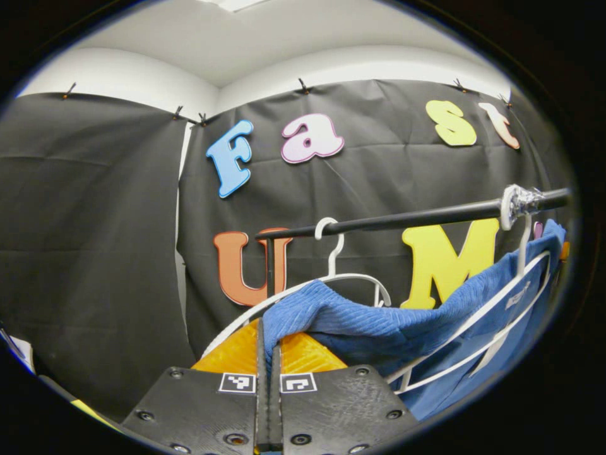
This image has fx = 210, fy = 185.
Quick one: depth of the point at x=214, y=208 in meters?
0.698 meters
Can you see whether the point at x=341, y=127 or the black rail at x=410, y=218 is farther from the camera?
the point at x=341, y=127
Camera distance of the point at x=236, y=299 in meters?
0.610 meters
Please compute the straight-line distance between the point at x=216, y=289 and the black rail at x=410, y=218. Give it in meters.
0.679 meters
